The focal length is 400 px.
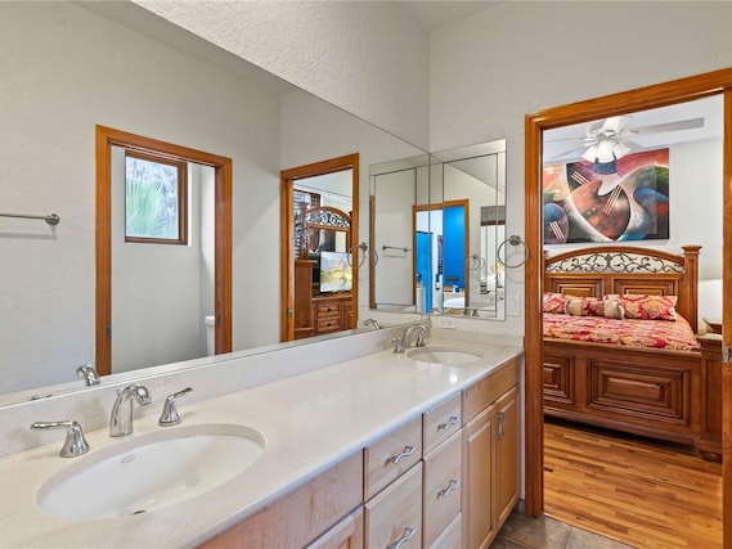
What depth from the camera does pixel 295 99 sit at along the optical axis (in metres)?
1.61

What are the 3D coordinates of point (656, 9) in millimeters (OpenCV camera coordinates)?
(1321, -1205, 1819)

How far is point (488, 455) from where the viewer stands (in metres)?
1.74

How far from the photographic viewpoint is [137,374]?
43.4 inches

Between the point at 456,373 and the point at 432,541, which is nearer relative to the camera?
the point at 432,541

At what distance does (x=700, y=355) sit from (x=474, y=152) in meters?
2.21

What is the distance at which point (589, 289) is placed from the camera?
4.97m

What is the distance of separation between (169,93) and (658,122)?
177 inches

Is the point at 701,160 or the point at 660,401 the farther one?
the point at 701,160

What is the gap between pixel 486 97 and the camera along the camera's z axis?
2291mm

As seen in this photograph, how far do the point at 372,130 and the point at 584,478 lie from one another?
8.10 ft

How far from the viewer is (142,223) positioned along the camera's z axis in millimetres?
1109

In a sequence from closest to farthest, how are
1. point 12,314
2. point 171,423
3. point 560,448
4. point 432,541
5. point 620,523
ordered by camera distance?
point 12,314 < point 171,423 < point 432,541 < point 620,523 < point 560,448

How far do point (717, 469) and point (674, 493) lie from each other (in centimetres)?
56

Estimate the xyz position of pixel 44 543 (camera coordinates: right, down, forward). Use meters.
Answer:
(-0.49, 0.41, 0.60)

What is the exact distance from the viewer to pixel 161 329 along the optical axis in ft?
3.85

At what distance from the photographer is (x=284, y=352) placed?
60.5 inches

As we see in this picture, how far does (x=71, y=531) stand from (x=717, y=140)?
241 inches

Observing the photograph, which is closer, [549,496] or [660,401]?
[549,496]

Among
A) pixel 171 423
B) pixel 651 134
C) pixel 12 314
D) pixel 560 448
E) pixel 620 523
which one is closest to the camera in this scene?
pixel 12 314

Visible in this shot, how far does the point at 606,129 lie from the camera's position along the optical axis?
3.53 meters

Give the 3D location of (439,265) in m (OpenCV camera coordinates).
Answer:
(0.47, -0.06, 2.57)

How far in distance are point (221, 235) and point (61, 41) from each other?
645 millimetres
